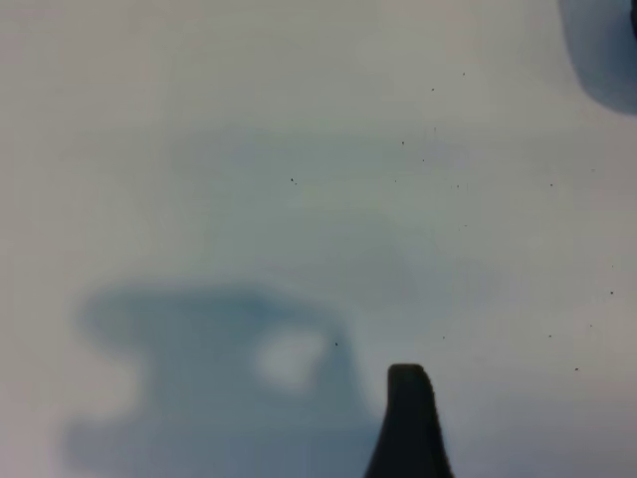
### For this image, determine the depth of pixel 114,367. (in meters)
I'd say 0.255 meters.

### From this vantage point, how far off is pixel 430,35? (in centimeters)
About 35.3 centimeters from the camera.

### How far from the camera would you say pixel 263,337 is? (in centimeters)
About 26.2 centimeters from the camera.

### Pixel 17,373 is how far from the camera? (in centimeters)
Close to 25.3 centimeters.

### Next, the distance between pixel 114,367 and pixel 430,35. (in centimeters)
The distance is about 28.4 centimeters.

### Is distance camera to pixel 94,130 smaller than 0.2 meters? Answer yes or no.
No

